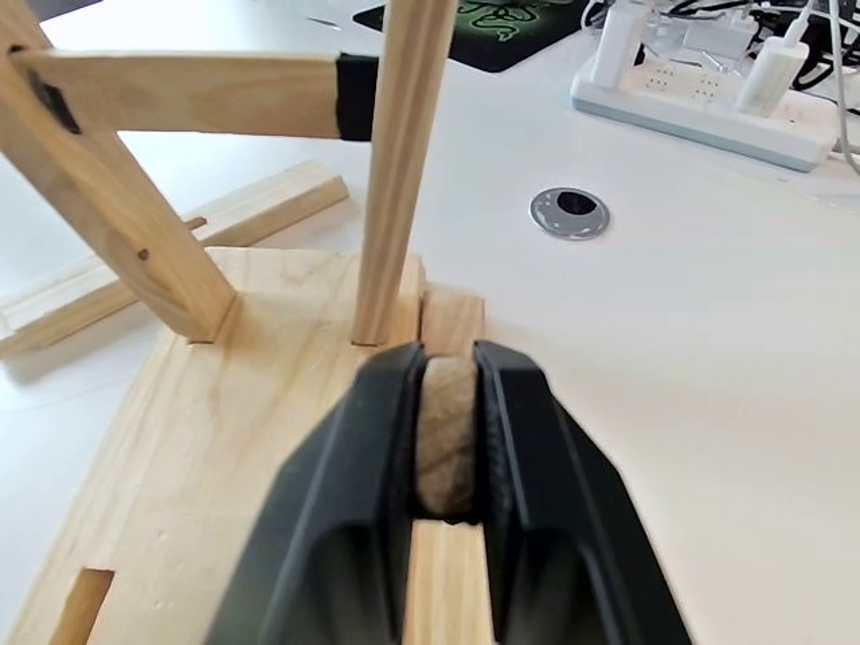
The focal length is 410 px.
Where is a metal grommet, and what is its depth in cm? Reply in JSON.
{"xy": [569, 214], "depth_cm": 29.7}
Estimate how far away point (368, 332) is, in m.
0.17
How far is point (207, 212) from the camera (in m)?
0.27
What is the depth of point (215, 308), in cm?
19.5
